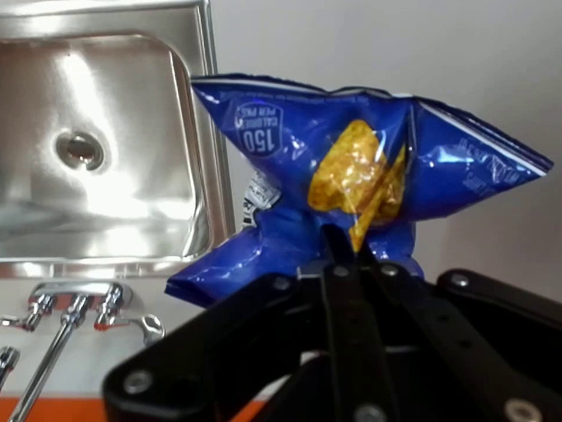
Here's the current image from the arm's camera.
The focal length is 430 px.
Range to the spot at [0, 344]? A rough figure will do.
Answer: 68 cm
i need the depth for the spot at [79, 241]
A rough figure will do.
Answer: 64 cm
Measured from the camera, is the spot at [328, 116] farther than the spot at [153, 133]? (yes/no)
Answer: No
how far apart the spot at [79, 241] and the spot at [432, 324]
A rough figure will do.
Answer: 64 cm
I need the actual distance from the spot at [328, 116] to the spot at [153, 133], not the on-screen one. A rough figure will do.
Answer: 48 cm
Can you measure the spot at [548, 74] to the spot at [0, 344]? A rough figure will do.
Answer: 84 cm
Tell me the distance between the camera and the spot at [432, 324]. A rough figure will do.
Answer: 10 cm
Report the depth value at the spot at [548, 74]. A rough figure will do.
Answer: 44 cm
